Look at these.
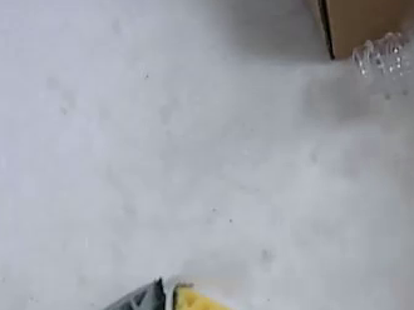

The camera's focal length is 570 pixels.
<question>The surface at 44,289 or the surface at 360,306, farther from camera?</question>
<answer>For the surface at 44,289 versus the surface at 360,306, the deeper object is the surface at 44,289.</answer>
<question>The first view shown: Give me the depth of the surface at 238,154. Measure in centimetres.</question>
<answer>The distance from the camera to the surface at 238,154 is 19.0cm.</answer>
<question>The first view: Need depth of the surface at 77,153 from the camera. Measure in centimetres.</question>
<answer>The z-distance from the camera to the surface at 77,153 is 20.7cm.</answer>
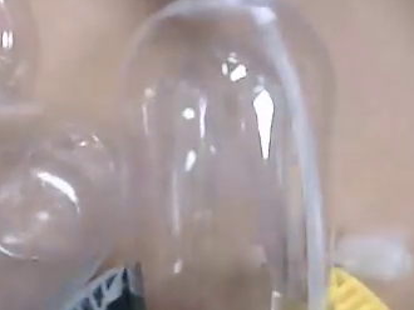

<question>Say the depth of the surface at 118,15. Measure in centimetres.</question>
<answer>The z-distance from the camera to the surface at 118,15 is 11.8cm.</answer>
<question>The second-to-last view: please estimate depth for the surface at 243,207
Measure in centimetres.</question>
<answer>The camera's distance to the surface at 243,207 comes out to 18.1cm.</answer>
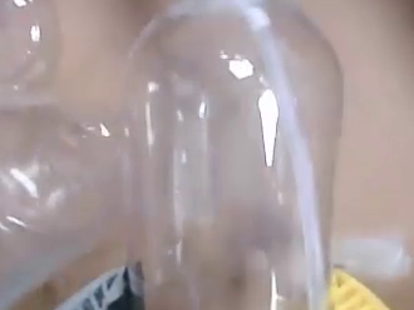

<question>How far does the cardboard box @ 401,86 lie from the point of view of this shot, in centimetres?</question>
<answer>Relative to the camera, the cardboard box @ 401,86 sits at a depth of 13.3cm.</answer>
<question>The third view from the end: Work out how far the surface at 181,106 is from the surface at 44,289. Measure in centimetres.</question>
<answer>The real-world distance between the surface at 181,106 and the surface at 44,289 is approximately 7.9cm.</answer>
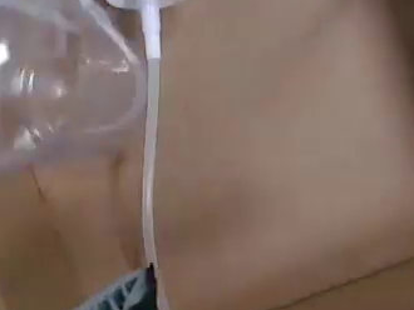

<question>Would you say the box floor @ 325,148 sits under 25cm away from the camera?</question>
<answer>yes</answer>
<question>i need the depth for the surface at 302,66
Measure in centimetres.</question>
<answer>The depth of the surface at 302,66 is 16.0cm.</answer>
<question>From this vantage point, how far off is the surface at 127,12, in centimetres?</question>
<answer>The distance between the lens and the surface at 127,12 is 16.3cm.</answer>
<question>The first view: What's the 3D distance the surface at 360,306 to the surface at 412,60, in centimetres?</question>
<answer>A straight line from the surface at 360,306 to the surface at 412,60 would be 7.9cm long.</answer>
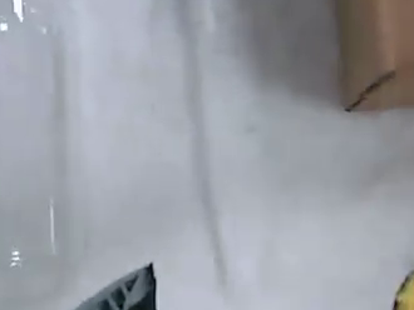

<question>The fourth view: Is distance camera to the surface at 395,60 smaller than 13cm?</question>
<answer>no</answer>
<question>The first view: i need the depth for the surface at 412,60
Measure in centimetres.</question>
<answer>The z-distance from the camera to the surface at 412,60 is 18.3cm.</answer>
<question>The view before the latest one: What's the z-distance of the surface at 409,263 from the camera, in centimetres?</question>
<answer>Seen from the camera, the surface at 409,263 lies at a depth of 16.7cm.</answer>
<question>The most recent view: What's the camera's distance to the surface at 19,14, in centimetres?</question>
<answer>The depth of the surface at 19,14 is 20.0cm.</answer>
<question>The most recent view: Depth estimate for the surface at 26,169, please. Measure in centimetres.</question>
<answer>The surface at 26,169 sits 19.7cm from the camera.</answer>
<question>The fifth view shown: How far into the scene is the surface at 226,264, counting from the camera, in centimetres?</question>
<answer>The distance between the lens and the surface at 226,264 is 18.9cm.</answer>
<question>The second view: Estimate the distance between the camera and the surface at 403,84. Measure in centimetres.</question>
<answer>The distance from the camera to the surface at 403,84 is 11.3cm.</answer>
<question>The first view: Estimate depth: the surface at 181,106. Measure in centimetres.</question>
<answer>The camera sees the surface at 181,106 at a depth of 20.3cm.</answer>
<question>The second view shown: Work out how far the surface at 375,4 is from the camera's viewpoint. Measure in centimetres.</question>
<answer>Seen from the camera, the surface at 375,4 lies at a depth of 11.1cm.</answer>
